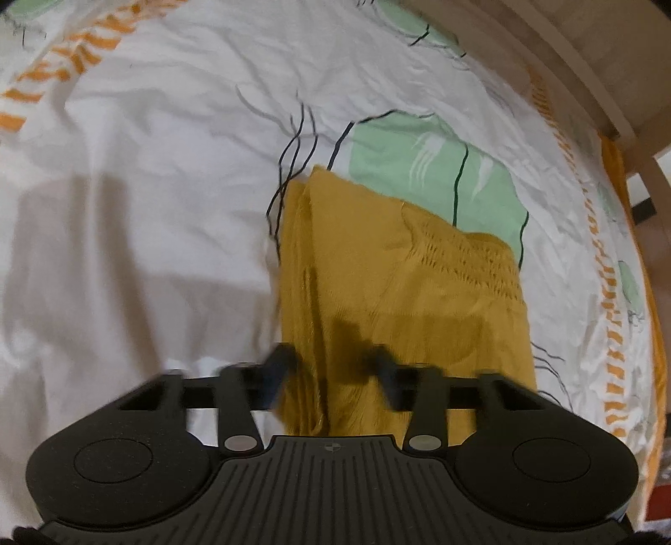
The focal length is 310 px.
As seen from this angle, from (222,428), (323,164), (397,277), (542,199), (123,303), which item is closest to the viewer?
(222,428)

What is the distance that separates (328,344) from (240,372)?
47 millimetres

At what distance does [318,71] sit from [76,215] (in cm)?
25.4

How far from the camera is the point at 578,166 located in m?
0.52

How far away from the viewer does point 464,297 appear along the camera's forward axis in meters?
0.19

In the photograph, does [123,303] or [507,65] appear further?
[507,65]

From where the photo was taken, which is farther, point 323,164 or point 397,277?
point 323,164

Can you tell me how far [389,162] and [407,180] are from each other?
0.02 meters

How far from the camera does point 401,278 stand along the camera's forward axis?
17.3 centimetres

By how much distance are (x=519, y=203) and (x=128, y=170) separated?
0.36 m

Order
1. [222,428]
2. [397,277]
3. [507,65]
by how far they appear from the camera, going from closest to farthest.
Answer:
[222,428], [397,277], [507,65]

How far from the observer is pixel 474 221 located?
10.81 inches

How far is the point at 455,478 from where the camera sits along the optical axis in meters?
0.05

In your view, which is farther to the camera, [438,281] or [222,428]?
[438,281]

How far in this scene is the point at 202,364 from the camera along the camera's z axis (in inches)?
5.43

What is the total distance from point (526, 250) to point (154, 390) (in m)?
0.34

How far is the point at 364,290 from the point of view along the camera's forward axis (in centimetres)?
15.9

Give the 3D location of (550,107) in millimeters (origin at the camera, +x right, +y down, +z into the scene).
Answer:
(581, -460, 580)

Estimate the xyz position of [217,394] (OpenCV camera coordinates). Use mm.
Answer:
(-32, 31, 78)

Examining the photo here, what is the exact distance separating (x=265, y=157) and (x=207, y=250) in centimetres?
8.2

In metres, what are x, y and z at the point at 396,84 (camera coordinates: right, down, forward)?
(0.077, -0.231, 0.310)

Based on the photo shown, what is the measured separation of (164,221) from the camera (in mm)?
152

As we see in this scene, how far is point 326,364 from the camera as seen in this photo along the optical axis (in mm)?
127
